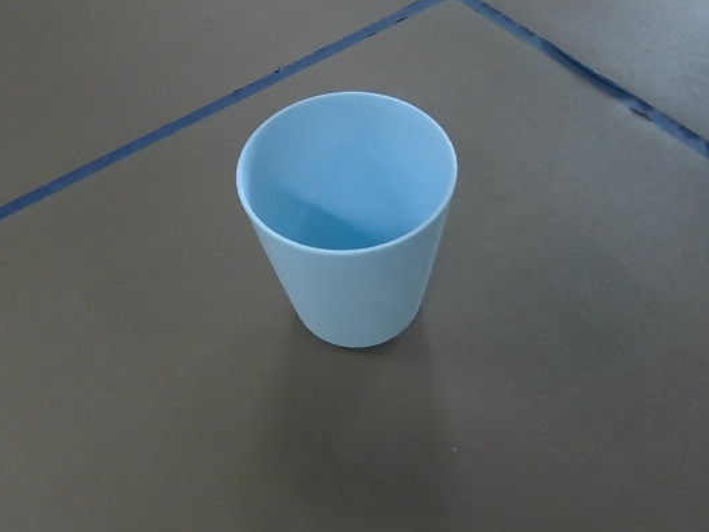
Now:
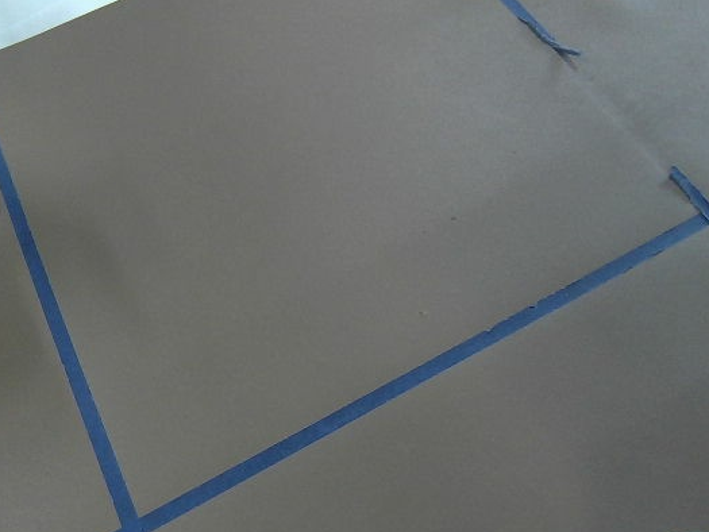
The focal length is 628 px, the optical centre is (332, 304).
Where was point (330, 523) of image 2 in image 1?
[48, 261]
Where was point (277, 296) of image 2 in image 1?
[28, 96]
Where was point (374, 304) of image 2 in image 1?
[123, 90]
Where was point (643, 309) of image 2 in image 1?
[384, 61]
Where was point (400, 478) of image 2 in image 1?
[127, 216]
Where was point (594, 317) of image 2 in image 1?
[337, 72]
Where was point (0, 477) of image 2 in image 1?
out of view
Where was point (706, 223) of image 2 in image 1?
out of view
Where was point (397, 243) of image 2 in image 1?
[153, 45]
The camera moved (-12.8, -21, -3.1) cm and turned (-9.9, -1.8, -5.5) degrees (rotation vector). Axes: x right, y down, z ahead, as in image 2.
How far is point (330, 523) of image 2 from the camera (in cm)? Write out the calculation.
In image 1: (48, 261)
Lens distortion: small
Corrected for the turn = (48, 261) rotated by (9.9, 1.8, 5.5) degrees = (74, 124)
Parallax in y = 124 - 523 = -399 px
Pixels from centre = 124 - 304 = -180 px
Depth = (focal length * move down - pixels from centre * move ahead) / parallax = (628 * (-21) - (-180) * (-3.1)) / (-399) = (-13188 - 558) / (-399) = -13746 / (-399) = 34.5 cm
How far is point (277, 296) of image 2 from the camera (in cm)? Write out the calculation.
In image 1: (28, 96)
Lens distortion: small
Corrected for the turn = (28, 96) rotated by (9.9, 1.8, 5.5) degrees = (57, -59)
Parallax in y = -59 - 296 = -355 px
Pixels from centre = -59 - 304 = -363 px
Depth = (focal length * move down - pixels from centre * move ahead) / parallax = (628 * (-21) - (-363) * (-3.1)) / (-355) = (-13188 - 1125.3) / (-355) = -14313.3 / (-355) = 40.3 cm
